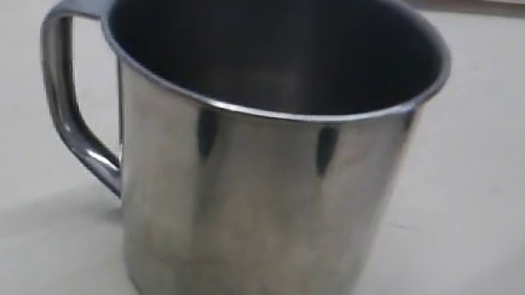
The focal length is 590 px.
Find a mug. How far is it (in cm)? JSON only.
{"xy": [275, 84], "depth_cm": 18.9}
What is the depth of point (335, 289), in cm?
16.5
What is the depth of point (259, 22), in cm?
17.9
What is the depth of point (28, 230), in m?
0.195
